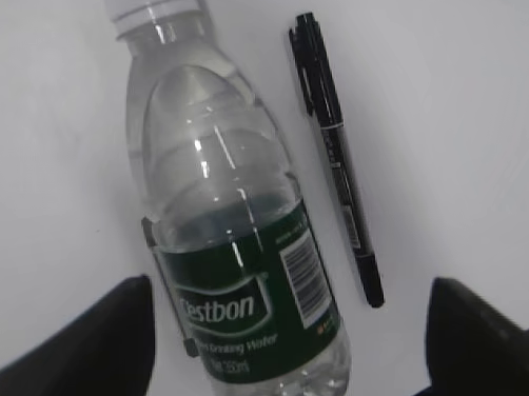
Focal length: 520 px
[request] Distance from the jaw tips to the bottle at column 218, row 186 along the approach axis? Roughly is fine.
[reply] 6 cm
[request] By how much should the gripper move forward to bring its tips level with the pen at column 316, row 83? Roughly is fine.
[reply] 12 cm
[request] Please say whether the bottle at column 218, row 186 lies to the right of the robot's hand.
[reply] No
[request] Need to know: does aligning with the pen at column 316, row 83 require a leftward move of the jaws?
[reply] No
